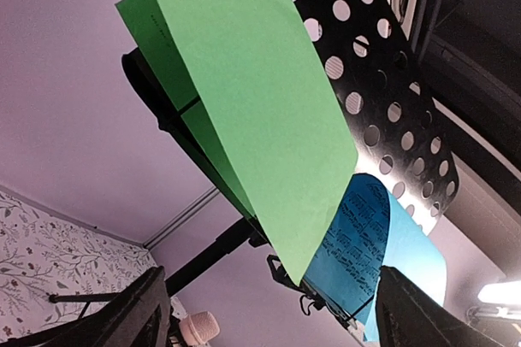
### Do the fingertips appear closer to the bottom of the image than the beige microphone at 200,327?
No.

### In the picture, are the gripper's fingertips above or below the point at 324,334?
The gripper's fingertips appear above the point at 324,334 in the picture.

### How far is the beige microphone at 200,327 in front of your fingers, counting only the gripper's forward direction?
Roughly 132 millimeters ahead of the tips.

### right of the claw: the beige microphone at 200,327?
No.

